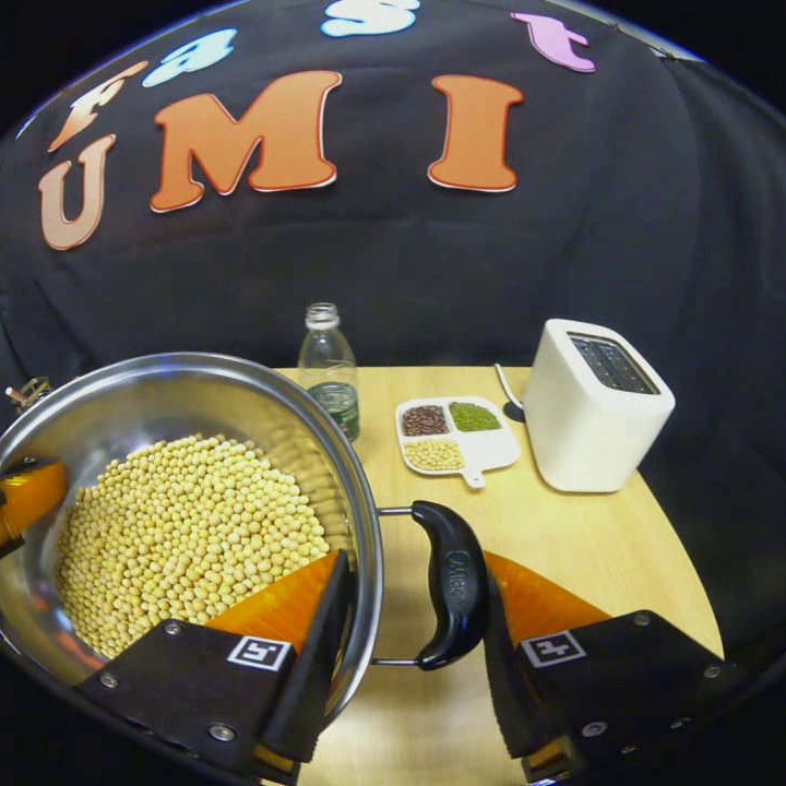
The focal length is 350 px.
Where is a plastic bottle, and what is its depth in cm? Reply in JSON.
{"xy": [328, 358], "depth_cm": 31.0}
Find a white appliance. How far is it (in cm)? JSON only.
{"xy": [599, 400], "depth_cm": 29.5}
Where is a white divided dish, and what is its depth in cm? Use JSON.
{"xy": [488, 449], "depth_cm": 42.6}
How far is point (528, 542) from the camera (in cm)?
31.7
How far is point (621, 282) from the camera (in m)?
0.580
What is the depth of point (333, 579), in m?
0.109
